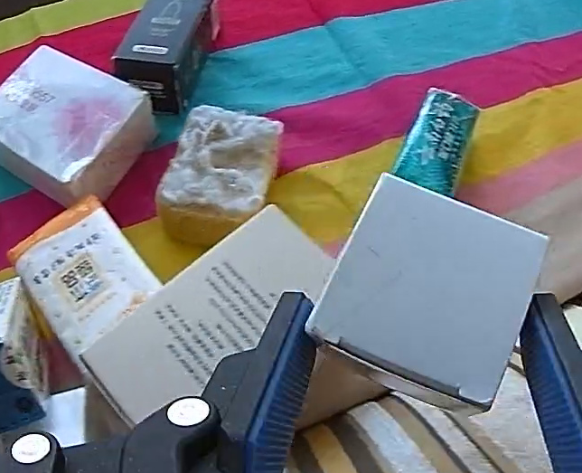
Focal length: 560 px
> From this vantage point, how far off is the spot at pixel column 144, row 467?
roughly 7.4 cm
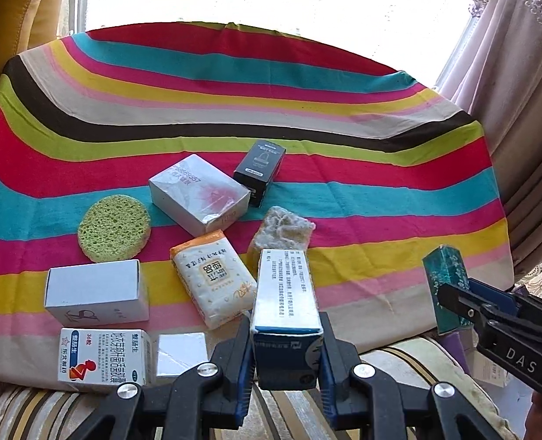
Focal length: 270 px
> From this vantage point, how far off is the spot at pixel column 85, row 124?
roughly 33.1 cm
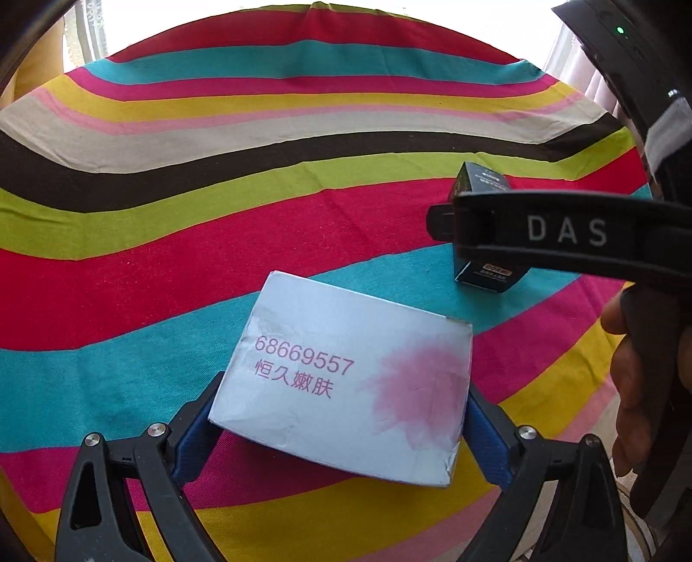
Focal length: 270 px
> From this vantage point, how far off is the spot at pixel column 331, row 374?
roughly 8.7 cm
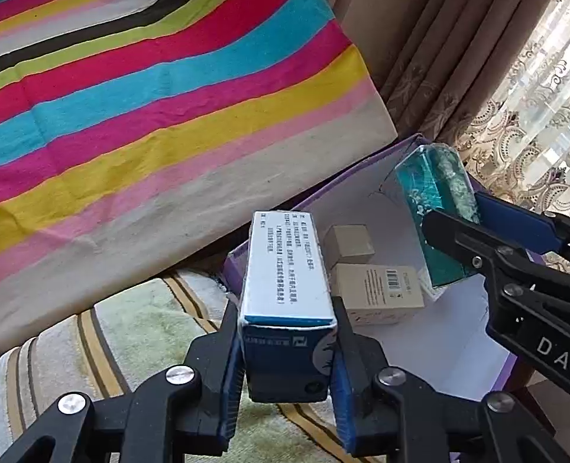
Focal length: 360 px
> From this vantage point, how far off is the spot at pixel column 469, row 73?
roughly 81.8 cm
